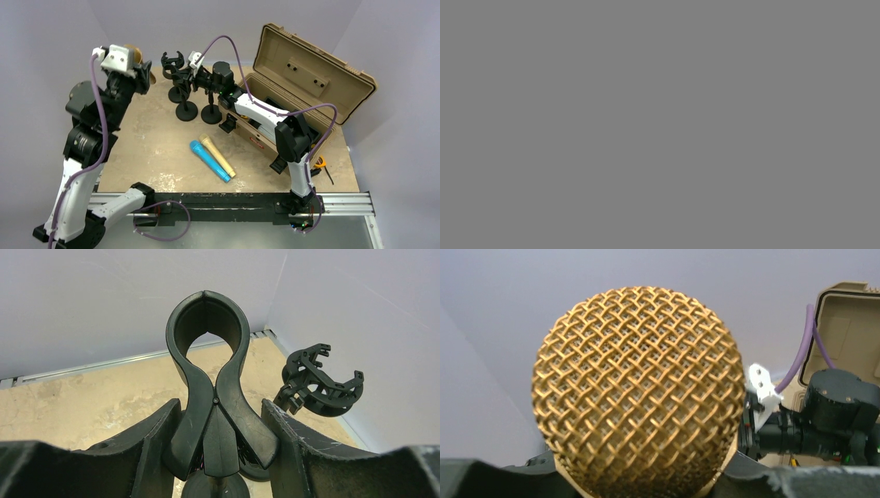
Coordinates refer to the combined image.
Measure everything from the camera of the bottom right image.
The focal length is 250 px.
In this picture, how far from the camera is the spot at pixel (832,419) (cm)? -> Roughly 26.3 cm.
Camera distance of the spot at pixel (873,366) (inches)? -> Roughly 19.8 in.
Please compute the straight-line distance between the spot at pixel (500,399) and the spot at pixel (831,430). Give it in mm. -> Roughly 734 mm.
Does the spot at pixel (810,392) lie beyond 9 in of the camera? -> Yes.
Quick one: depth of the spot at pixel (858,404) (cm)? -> Roughly 24.3 cm.
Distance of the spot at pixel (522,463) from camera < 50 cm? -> No.
